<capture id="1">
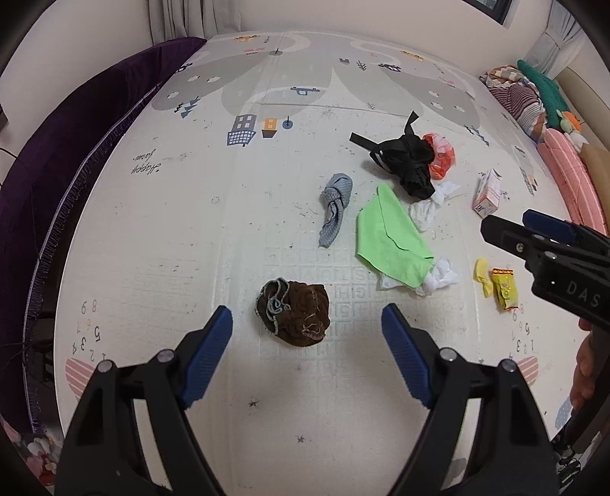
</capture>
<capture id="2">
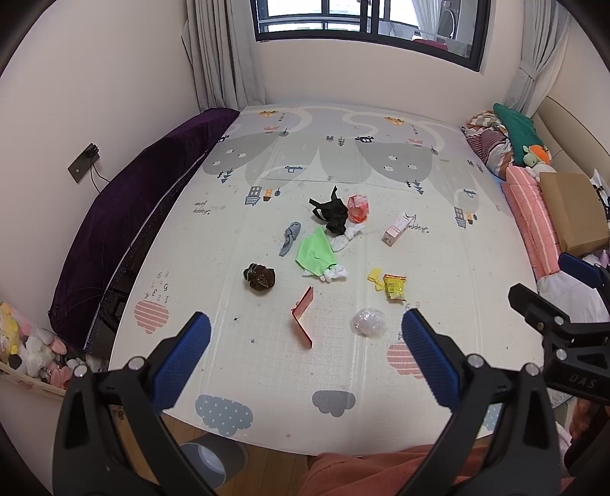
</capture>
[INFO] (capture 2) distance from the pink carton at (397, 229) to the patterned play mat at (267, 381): 56.9 cm
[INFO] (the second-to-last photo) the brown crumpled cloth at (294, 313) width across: 8.1 cm
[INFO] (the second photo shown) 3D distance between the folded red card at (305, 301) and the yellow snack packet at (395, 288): 24.8 cm
